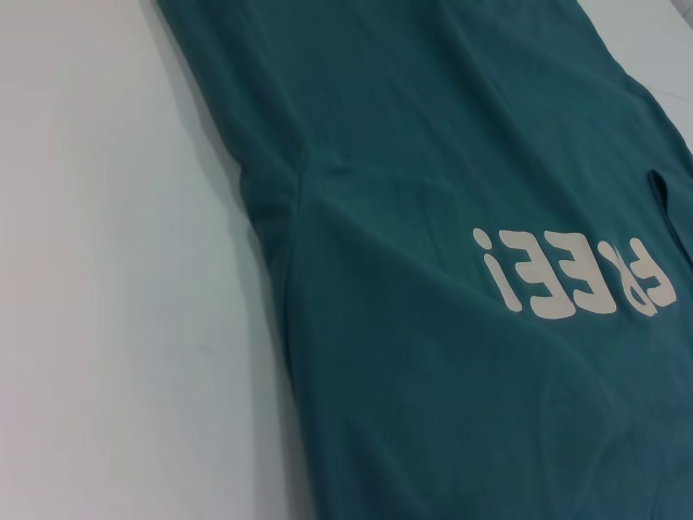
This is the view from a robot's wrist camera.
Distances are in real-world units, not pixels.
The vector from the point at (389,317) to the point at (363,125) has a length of 12.6 centimetres.
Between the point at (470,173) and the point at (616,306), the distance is 10.9 centimetres.
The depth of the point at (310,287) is 24.2 centimetres.
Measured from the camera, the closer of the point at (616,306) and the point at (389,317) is the point at (389,317).
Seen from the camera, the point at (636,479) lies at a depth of 28.6 centimetres.
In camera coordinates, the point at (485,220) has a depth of 34.9 centimetres.
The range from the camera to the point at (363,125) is 33.5 centimetres.
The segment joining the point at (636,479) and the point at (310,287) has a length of 16.8 centimetres.
